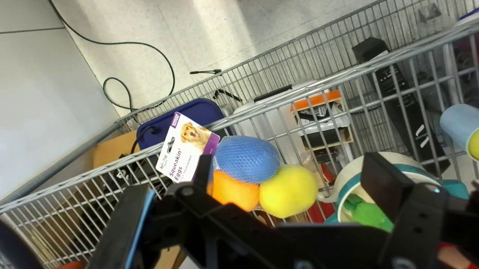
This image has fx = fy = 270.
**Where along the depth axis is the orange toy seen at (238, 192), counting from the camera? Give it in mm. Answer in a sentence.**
The image puts the orange toy seen at (238, 192) at a depth of 357 mm.

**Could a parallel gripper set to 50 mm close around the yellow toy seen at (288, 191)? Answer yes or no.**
No

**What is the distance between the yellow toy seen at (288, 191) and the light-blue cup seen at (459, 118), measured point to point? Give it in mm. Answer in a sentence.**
From the yellow toy seen at (288, 191) to the light-blue cup seen at (459, 118) it is 203 mm.

